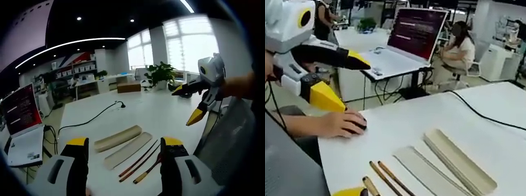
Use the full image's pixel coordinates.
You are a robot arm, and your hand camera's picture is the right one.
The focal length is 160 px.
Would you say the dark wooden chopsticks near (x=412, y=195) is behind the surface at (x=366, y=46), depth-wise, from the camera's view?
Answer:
no
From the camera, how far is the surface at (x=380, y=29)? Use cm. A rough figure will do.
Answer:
It's 364 centimetres away.
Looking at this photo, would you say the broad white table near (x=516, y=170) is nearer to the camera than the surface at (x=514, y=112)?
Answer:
yes
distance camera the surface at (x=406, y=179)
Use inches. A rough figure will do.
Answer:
It's about 13 inches away.
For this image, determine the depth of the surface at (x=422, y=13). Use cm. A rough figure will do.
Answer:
It's 68 centimetres away.
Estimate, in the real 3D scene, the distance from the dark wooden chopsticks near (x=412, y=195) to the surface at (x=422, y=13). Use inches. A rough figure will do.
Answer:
Approximately 28 inches.
